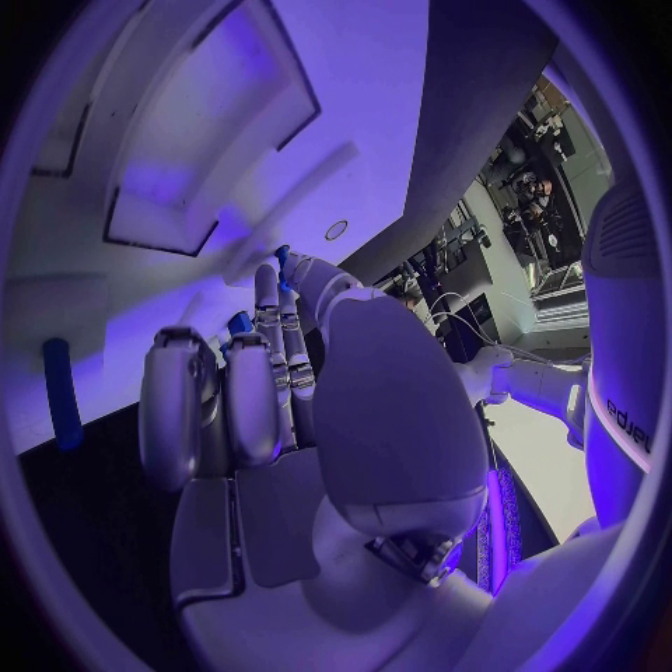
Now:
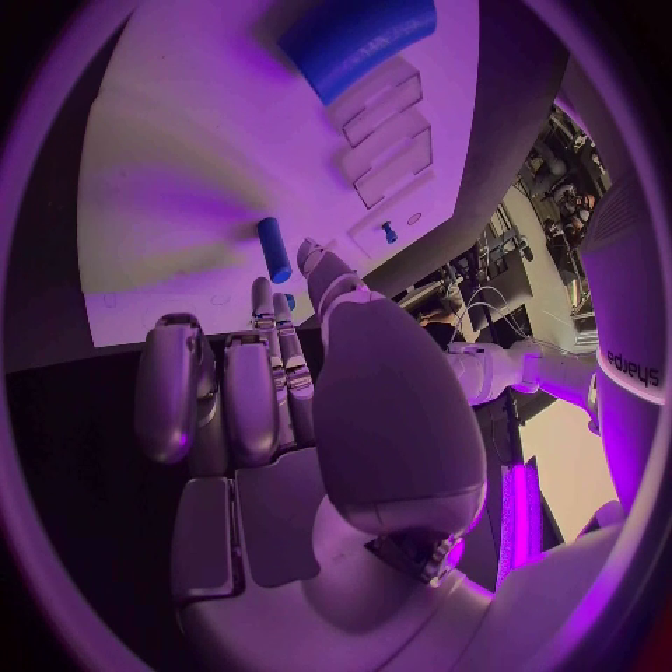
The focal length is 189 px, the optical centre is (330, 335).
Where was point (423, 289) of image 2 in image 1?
[382, 285]
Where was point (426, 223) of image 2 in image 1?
[362, 230]
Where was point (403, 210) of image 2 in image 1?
[310, 222]
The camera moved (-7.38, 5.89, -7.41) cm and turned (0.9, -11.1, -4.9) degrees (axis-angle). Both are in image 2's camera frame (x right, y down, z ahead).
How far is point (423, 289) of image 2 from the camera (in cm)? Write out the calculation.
In image 1: (382, 285)
Lens distortion: too large to triangulate
Depth ≈ 164.5 cm
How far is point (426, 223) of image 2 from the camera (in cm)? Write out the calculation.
In image 1: (362, 230)
Lens distortion: too large to triangulate
Depth ≈ 26.6 cm
